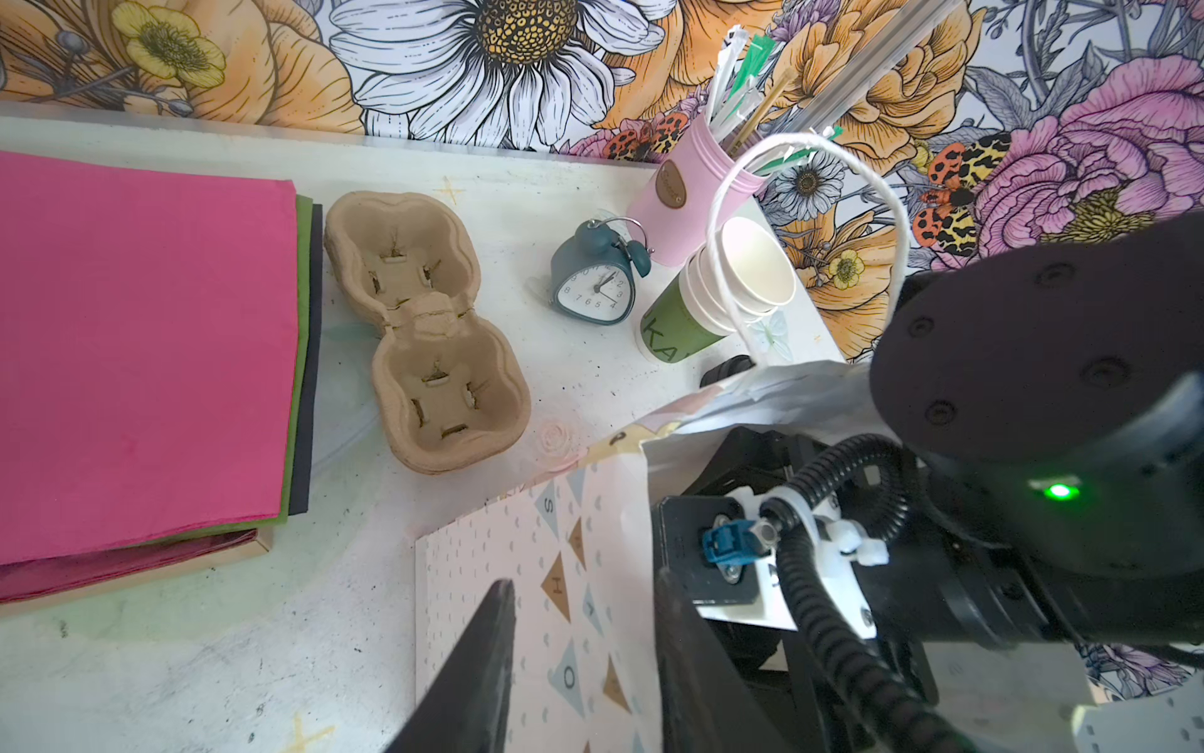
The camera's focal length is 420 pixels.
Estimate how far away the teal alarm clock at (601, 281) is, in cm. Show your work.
Actual size ≈ 10.1 cm
Endpoints: (601, 219), (601, 324)
Size in the image = 324 - 219 = 105 px
Depth = focal length · actual size / size in the image = 420 · 10.1 / 105 = 40.4 cm
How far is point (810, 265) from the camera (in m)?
0.811
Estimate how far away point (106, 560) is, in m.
0.203
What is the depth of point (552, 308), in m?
0.454
